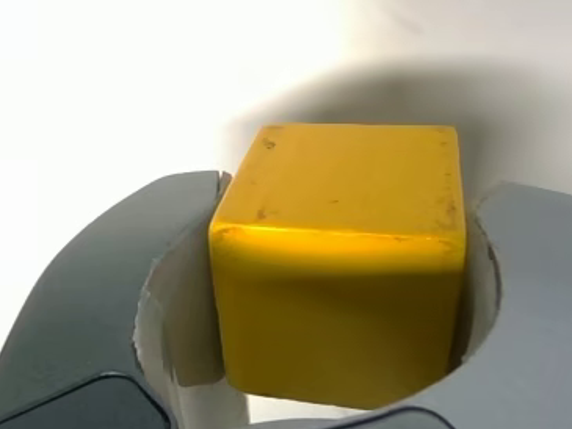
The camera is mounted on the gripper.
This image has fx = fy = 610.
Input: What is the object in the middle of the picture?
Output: A yellow cube.
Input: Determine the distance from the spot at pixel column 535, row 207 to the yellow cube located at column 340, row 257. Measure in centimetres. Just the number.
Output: 2.9
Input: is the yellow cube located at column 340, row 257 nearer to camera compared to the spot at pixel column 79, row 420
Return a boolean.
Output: False
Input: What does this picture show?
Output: It shows a close-up of a scuffed yellow cube between the grey fingers of a gripper, against a bright white background.
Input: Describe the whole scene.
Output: A yellow cube with a few dark scuffs and worn edges sits between two grey gripper fingers that come in from the lower left and lower right. The fingers have pale, rough-edged inner surfaces next to the cube. The background is a bright, nearly white surface with a soft shadow behind the cube.
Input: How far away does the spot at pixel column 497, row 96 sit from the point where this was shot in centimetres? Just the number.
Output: 19.0
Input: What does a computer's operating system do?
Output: It manages the computer's hardware and lets other programs run on it.
